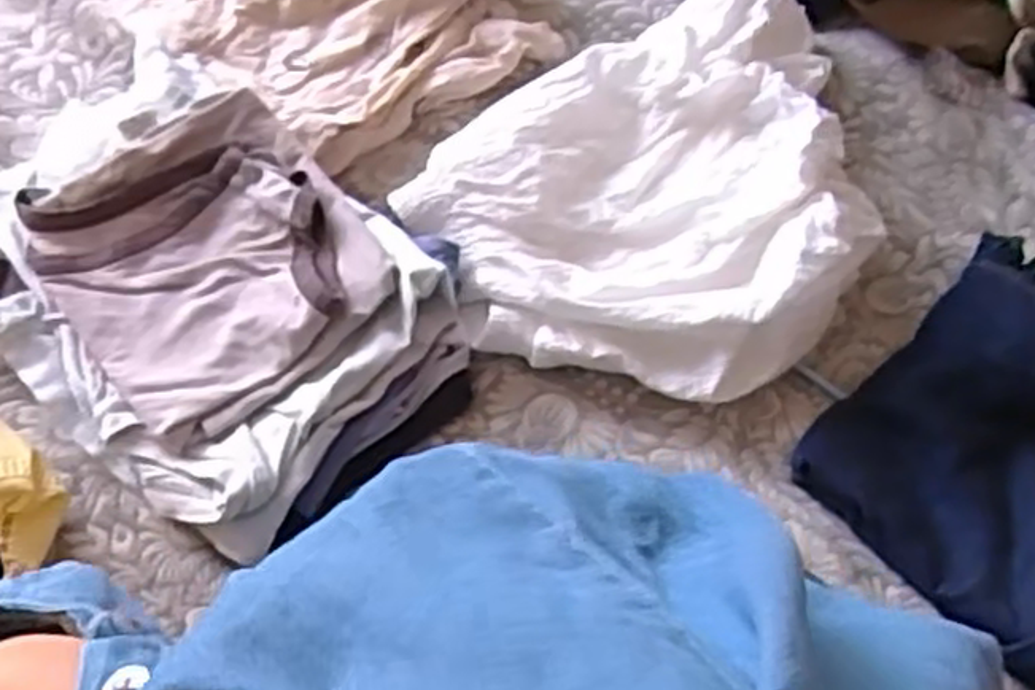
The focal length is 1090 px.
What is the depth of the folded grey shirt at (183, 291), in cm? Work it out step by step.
Endpoints: (122, 149), (292, 387)
Physical size ≈ 15.7 cm
Size in pixels = √((292 − 122)² + (387 − 149)²) = 292 px
Depth = focal length × physical size ÷ size in pixels = 1090 × 15.7 ÷ 292 = 58.6 cm
